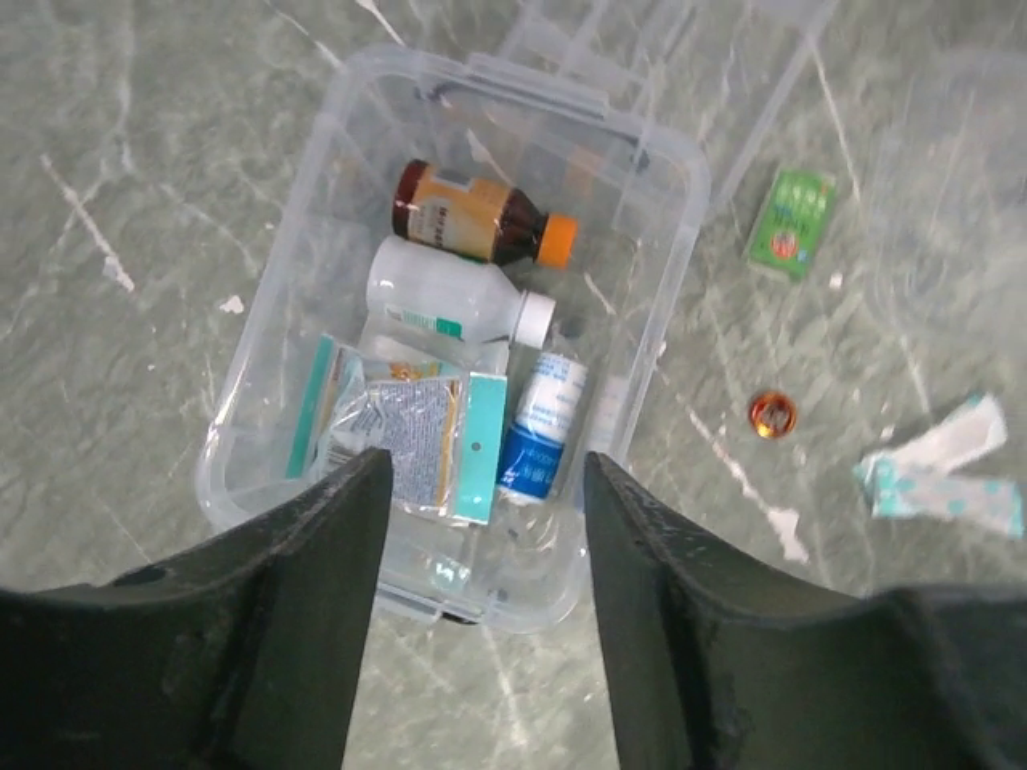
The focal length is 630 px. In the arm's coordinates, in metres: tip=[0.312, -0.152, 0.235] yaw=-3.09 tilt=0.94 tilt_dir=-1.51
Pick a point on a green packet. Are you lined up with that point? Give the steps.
Green packet: pixel (790, 228)
Where the gripper would land, going straight down: (525, 449)
Error right in the image ≈ 0.149 m
Error up in the image ≈ 0.125 m
Image right, in the arm's axes = (cos(yaw), sin(yaw)) = (cos(-3.09), sin(-3.09)) = (-0.999, -0.052)
Image up, in the arm's axes = (-sin(yaw), cos(yaw)) = (0.052, -0.999)
Move = error right × image right + error up × image up = 0.149 × (-0.999, -0.052) + 0.125 × (0.052, -0.999) = (-0.142, -0.133) m
Target = tip + move = (0.312, -0.152) + (-0.142, -0.133) = (0.170, -0.285) m
Distance to move = √((-0.142)² + (-0.133)²) = 0.195 m
Lined up (within 0.02 m)? 0.195 ≥ 0.02, so no
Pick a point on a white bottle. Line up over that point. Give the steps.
White bottle: pixel (440, 292)
Where the gripper would land, going straight down: (525, 449)
Error right in the image ≈ -0.045 m
Error up in the image ≈ 0.083 m
Image right, in the arm's axes = (cos(yaw), sin(yaw)) = (cos(-3.09), sin(-3.09)) = (-0.999, -0.052)
Image up, in the arm's axes = (-sin(yaw), cos(yaw)) = (0.052, -0.999)
Move = error right × image right + error up × image up = -0.045 × (-0.999, -0.052) + 0.083 × (0.052, -0.999) = (0.049, -0.081) m
Target = tip + move = (0.312, -0.152) + (0.049, -0.081) = (0.361, -0.233) m
Distance to move = √(0.049² + (-0.081)²) = 0.095 m
Lined up before the move (within 0.02 m)? 0.095 ≥ 0.02, so no
